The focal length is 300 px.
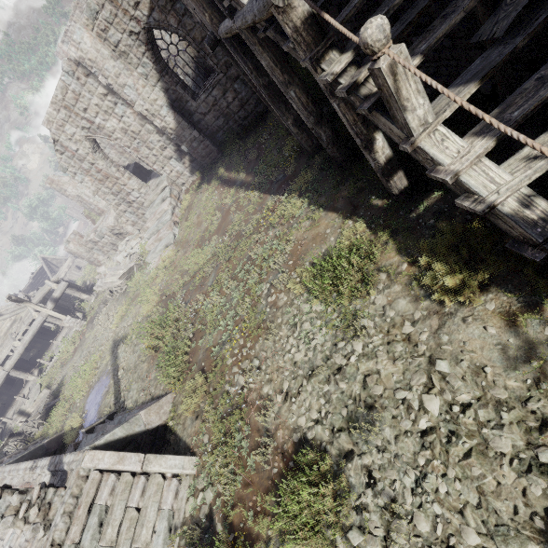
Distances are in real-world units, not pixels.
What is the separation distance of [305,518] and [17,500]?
5644 millimetres

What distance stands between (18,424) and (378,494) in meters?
21.2

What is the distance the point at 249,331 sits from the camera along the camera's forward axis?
22.9 ft

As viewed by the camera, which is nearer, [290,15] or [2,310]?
[290,15]

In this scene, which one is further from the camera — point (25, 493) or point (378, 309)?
point (25, 493)

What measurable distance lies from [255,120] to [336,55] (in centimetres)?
1204

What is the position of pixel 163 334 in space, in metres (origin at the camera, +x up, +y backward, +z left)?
(-2.00, -9.90, 3.68)

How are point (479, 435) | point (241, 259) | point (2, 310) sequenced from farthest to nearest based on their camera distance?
point (2, 310)
point (241, 259)
point (479, 435)

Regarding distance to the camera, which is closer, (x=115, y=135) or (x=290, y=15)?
(x=290, y=15)

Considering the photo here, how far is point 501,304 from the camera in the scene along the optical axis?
11.8 feet

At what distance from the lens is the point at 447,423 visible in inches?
133

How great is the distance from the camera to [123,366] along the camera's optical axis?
11748 mm

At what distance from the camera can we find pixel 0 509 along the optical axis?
5420 millimetres

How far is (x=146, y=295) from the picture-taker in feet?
45.1

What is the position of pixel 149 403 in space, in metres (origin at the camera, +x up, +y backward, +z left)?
(-3.74, -8.62, 3.61)

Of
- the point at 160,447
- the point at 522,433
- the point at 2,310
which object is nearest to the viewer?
the point at 522,433

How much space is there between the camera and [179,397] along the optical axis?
770cm

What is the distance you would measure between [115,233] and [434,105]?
21951 millimetres

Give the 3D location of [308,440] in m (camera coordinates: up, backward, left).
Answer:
(-2.53, -4.51, -0.51)

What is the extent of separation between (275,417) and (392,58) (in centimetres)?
521

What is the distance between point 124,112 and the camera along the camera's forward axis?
1496 cm

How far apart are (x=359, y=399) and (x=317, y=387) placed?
0.80 m

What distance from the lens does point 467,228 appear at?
4177 millimetres
